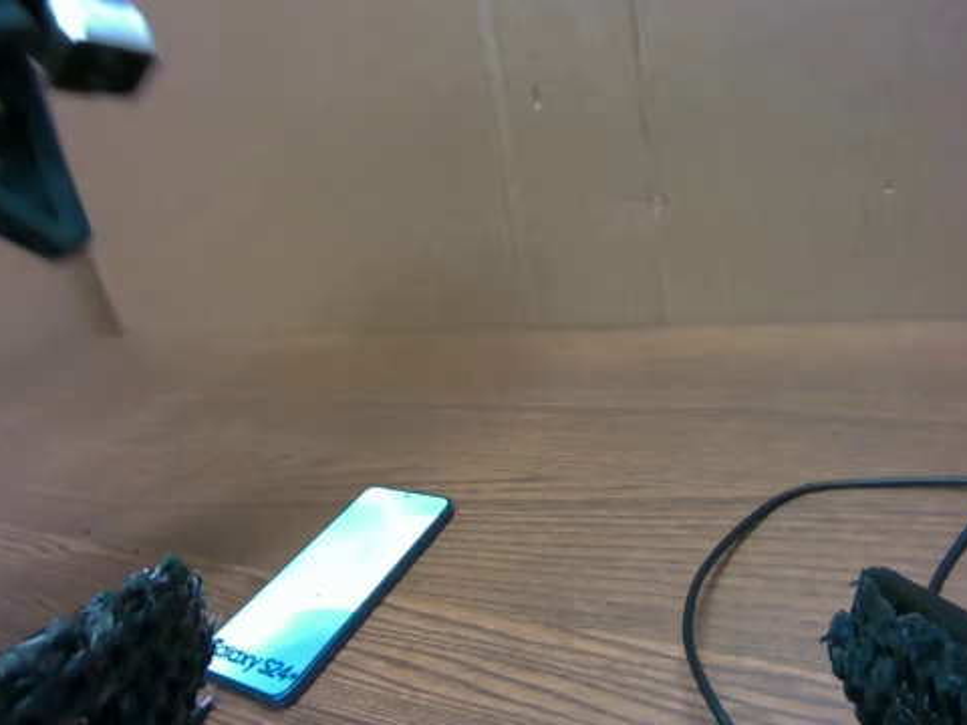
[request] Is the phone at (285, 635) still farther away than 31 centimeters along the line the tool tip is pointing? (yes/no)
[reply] no
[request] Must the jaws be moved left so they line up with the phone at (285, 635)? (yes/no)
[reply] yes
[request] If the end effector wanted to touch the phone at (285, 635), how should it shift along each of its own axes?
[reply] 13.6 centimeters left, 20.7 centimeters down, 18.2 centimeters forward
